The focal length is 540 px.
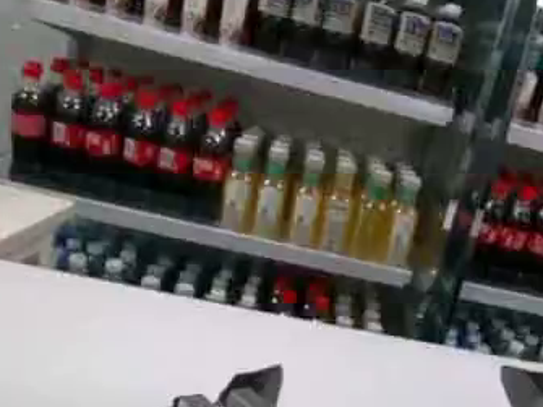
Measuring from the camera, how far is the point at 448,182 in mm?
1038

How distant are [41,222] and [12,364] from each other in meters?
0.389

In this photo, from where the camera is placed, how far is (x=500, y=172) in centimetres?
134.6

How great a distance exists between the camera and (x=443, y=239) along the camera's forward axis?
1.029 metres

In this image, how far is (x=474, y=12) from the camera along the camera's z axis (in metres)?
1.094

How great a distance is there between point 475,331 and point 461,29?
0.713 m

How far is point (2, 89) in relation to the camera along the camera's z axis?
1250mm

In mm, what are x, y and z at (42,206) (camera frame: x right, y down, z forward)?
(-338, 7, 870)

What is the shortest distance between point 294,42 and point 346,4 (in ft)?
0.431

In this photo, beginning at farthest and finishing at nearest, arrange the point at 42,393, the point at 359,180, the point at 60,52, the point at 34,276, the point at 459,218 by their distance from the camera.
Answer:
the point at 60,52, the point at 359,180, the point at 459,218, the point at 34,276, the point at 42,393

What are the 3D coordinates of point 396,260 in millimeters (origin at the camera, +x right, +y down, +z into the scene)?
(274, 124, 1143)

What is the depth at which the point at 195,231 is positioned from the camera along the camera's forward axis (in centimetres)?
113.5

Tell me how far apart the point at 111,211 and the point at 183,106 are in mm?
259

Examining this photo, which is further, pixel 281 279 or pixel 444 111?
pixel 281 279

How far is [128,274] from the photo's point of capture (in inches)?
47.76

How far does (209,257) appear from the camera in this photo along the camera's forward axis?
1385mm

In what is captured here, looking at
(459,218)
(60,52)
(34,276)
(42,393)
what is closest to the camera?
(42,393)

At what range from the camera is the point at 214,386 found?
0.481 metres

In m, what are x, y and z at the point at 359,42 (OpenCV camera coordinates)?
(0.187, -0.336, 1.131)

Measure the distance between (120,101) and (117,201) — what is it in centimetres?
20.3

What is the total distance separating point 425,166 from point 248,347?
0.764 meters

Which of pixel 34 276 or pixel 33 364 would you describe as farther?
pixel 34 276

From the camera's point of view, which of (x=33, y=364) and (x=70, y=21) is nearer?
(x=33, y=364)
